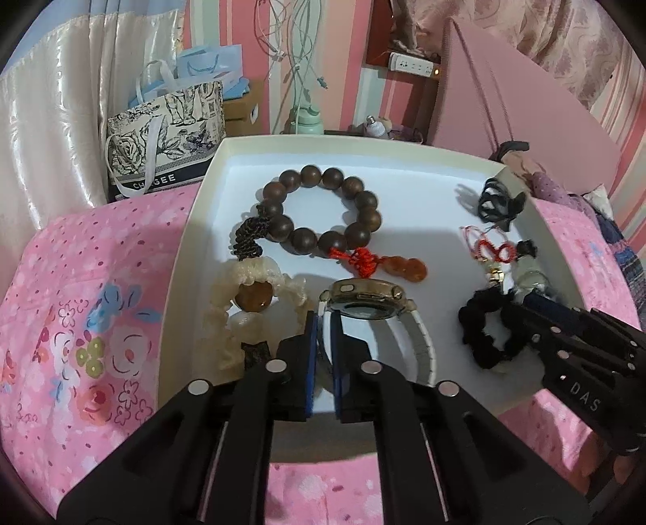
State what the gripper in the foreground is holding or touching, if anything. The gripper's jaws are on either side of the watch, but it isn't clear whether they are touching it.
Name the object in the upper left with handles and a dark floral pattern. It is a black and cream handbag.
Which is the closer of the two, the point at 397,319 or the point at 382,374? point at 382,374
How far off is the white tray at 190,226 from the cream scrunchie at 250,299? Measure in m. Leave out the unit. 0.06
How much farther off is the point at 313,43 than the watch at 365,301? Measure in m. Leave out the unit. 0.42
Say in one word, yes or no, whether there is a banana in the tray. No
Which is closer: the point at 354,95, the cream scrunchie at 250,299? cream scrunchie at 250,299
